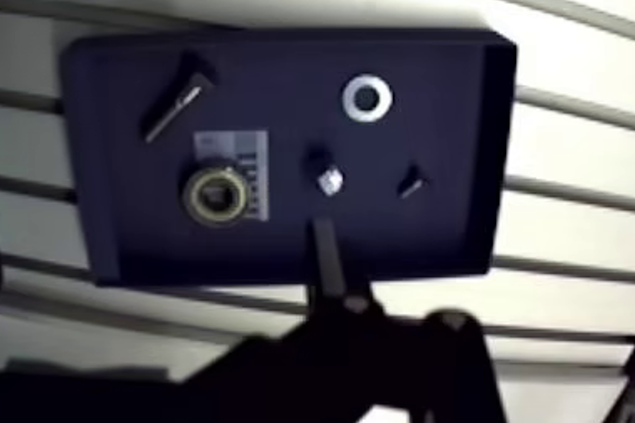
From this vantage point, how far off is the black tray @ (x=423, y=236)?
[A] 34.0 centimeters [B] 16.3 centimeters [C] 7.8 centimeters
[A]

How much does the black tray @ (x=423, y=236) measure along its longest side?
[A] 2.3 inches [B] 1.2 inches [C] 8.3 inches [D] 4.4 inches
[C]

